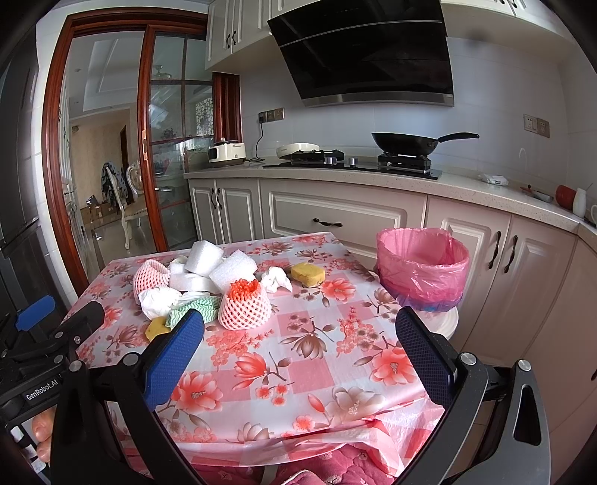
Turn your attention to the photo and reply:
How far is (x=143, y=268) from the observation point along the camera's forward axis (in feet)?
1.264

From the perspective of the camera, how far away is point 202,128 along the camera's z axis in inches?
63.53

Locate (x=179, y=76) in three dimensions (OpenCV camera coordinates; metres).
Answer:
(-0.946, -1.333, 1.251)

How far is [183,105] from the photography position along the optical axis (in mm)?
1394

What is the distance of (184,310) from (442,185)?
70.3 centimetres

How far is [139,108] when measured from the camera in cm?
108.0

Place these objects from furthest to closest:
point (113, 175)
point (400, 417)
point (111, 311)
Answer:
point (113, 175) → point (111, 311) → point (400, 417)

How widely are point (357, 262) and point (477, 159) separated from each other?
939mm

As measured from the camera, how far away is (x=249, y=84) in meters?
1.532

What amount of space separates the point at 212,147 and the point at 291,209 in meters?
0.942

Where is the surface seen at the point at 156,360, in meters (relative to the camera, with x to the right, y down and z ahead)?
(-0.055, 0.044, 0.067)

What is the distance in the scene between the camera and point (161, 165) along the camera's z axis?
4.676ft

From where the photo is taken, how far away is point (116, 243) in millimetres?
2537

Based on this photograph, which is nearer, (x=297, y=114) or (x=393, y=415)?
(x=393, y=415)

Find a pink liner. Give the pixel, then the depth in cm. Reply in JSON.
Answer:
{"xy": [424, 267], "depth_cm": 39.7}

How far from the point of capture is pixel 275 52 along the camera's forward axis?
112.9 cm

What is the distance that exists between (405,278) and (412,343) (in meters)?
0.377

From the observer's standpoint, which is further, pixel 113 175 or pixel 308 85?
pixel 113 175
